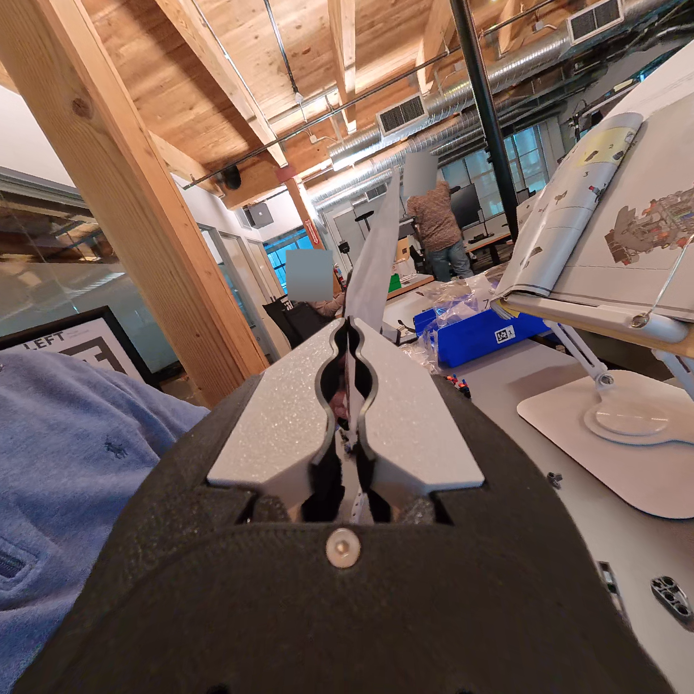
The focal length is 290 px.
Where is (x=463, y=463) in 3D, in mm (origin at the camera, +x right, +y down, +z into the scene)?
(27, 27, 68)

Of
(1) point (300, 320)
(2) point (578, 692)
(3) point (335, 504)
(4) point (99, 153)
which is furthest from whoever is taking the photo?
(1) point (300, 320)

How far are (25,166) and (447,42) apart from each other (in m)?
4.437

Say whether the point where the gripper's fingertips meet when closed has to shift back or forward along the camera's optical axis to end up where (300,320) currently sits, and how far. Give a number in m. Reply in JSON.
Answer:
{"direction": "forward", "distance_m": 1.254}

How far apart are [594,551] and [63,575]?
0.437 metres

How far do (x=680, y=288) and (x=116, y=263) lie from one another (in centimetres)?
338.9

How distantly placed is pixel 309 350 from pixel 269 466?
0.047m

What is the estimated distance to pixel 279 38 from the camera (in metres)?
2.885

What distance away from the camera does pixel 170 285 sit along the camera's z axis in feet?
2.631

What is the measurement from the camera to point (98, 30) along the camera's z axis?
2.250m

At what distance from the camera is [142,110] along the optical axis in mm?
3129

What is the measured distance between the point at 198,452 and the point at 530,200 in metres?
0.605

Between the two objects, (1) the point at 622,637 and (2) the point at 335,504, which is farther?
(2) the point at 335,504

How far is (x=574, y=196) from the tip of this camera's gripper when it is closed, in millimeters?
333

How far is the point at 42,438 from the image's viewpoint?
0.269 m

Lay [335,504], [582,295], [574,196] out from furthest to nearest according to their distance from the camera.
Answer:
[335,504] > [574,196] > [582,295]

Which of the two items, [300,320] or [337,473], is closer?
[337,473]

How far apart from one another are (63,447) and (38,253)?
8.716 feet

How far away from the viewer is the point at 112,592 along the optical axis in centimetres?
4.7

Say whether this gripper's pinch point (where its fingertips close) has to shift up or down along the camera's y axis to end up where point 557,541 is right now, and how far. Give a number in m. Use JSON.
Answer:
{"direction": "down", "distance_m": 0.051}

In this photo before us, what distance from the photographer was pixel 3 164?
1811mm

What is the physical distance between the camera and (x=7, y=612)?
196mm

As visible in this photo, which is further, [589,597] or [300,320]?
[300,320]

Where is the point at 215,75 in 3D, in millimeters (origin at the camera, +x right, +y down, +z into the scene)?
(-1174, -2424, 2595)

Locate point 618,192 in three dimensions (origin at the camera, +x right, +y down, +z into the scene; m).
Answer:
(0.271, -0.154, 0.290)

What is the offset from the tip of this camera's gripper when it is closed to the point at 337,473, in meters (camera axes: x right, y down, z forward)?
(-0.016, 0.206, 0.288)

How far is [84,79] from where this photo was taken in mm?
679
